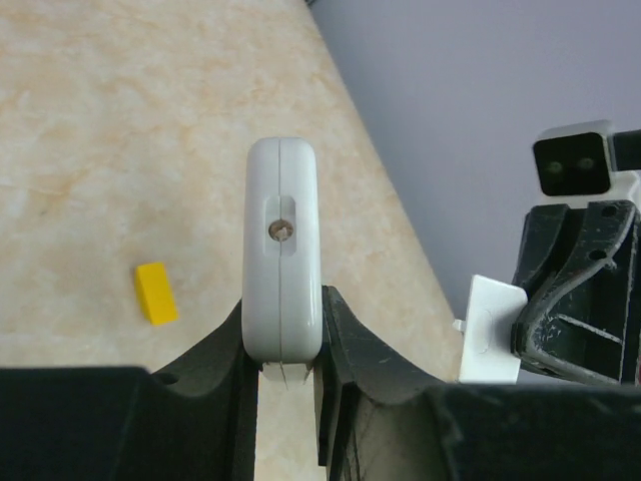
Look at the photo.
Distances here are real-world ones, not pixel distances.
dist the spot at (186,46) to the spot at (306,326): 20.3 inches
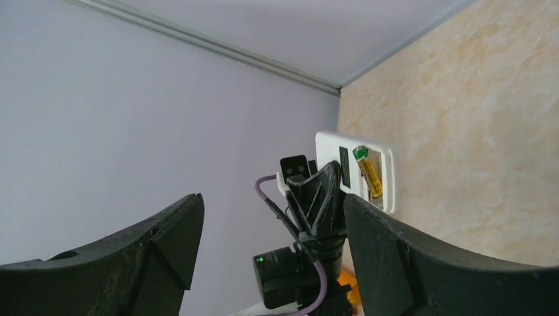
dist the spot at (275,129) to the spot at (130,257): 32.2 inches
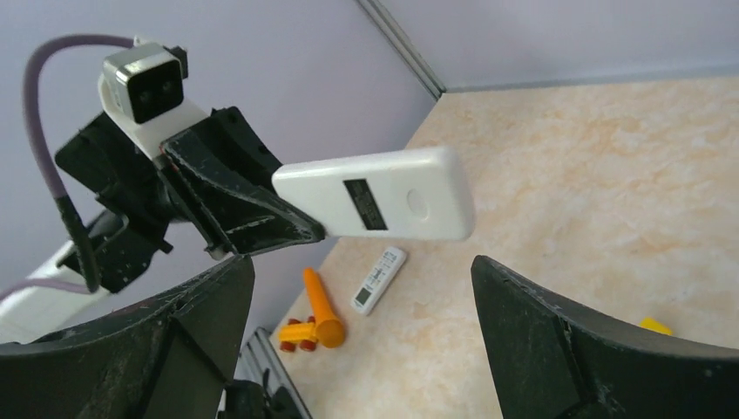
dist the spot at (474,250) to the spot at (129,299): 25.9 inches
